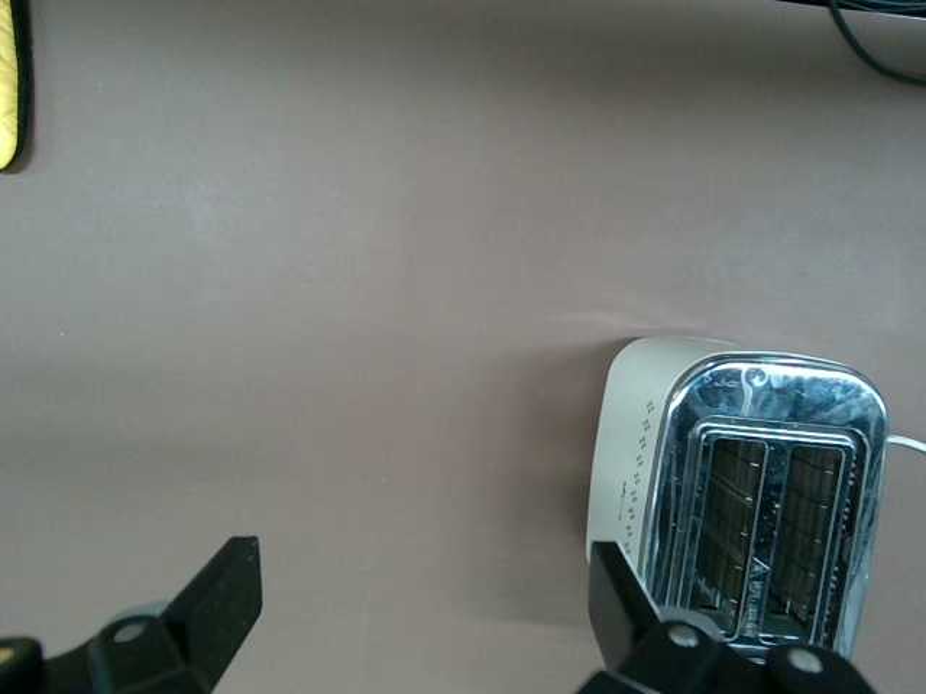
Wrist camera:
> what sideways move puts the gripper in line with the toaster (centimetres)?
From here, 20 centimetres right.
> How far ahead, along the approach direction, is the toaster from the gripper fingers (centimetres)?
22 centimetres along the approach axis.
